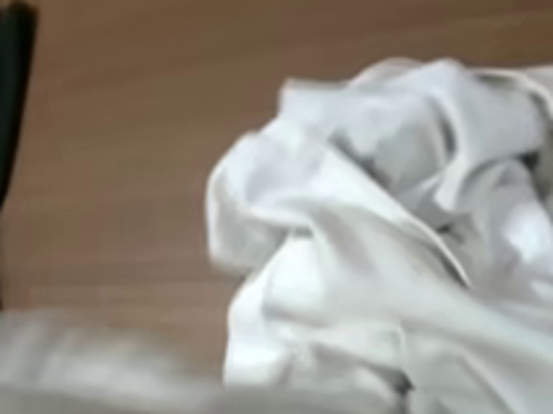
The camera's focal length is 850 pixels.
**Which is the more faraway one, the spot at pixel 195,155 or the spot at pixel 114,45?**
The spot at pixel 114,45

**Depth of the spot at pixel 478,169 from the viewer?**
291 mm

**Tell me the distance from the viewpoint to the spot at pixel 158,51.**
561 mm

**The spot at pixel 294,1 closer than 200 mm to the lens?**
No

